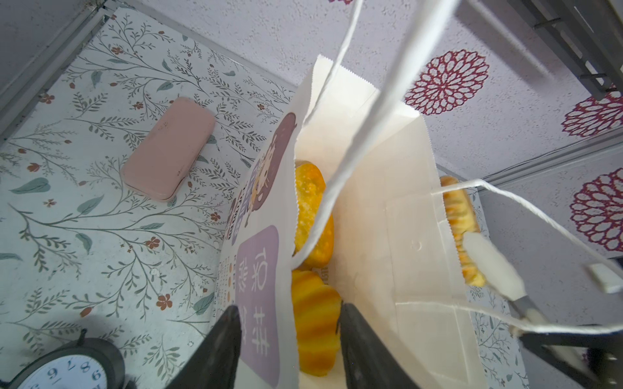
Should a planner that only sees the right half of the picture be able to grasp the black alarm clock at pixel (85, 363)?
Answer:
No.
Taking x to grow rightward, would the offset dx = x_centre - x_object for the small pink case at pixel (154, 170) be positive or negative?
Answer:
Positive.
